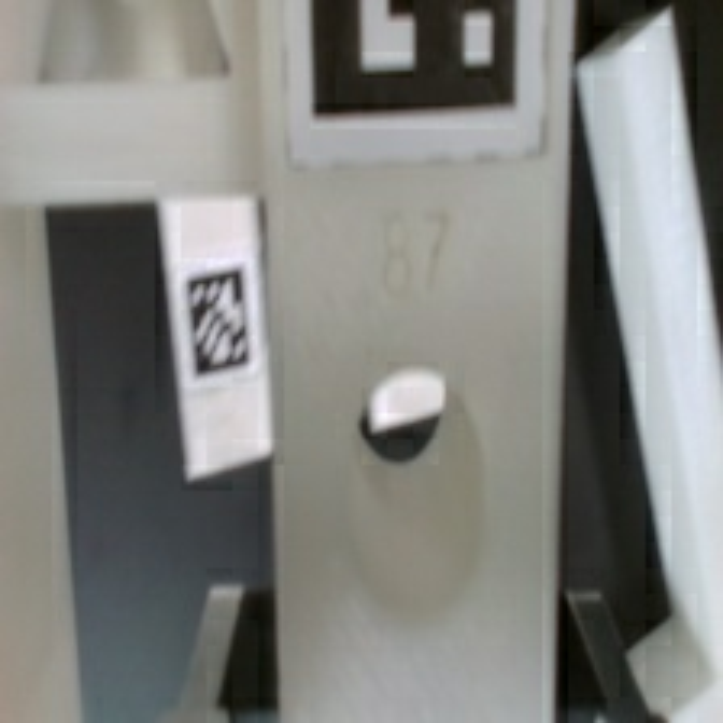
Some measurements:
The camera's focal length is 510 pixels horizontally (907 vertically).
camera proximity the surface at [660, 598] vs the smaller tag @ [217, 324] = the smaller tag @ [217, 324]
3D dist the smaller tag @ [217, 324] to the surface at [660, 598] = 211 mm
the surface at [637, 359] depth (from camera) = 216 mm
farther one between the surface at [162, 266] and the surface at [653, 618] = the surface at [653, 618]
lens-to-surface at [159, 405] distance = 215 mm
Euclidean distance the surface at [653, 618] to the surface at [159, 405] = 230 mm
